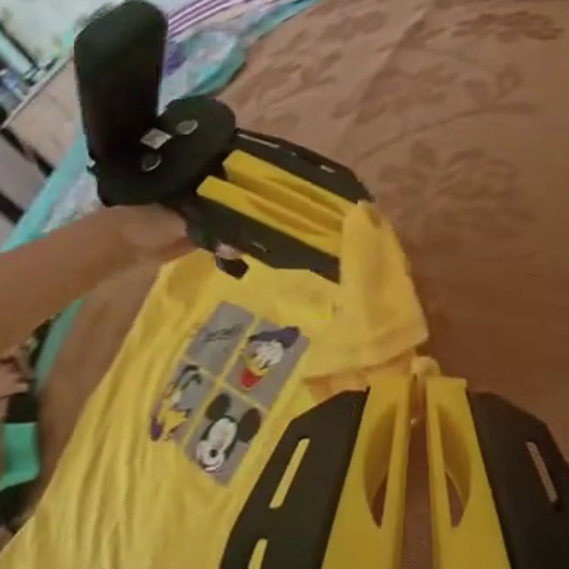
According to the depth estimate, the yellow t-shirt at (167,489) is 19 in from the camera.
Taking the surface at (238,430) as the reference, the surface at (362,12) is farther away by 25 in.
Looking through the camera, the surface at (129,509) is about 20 in away.
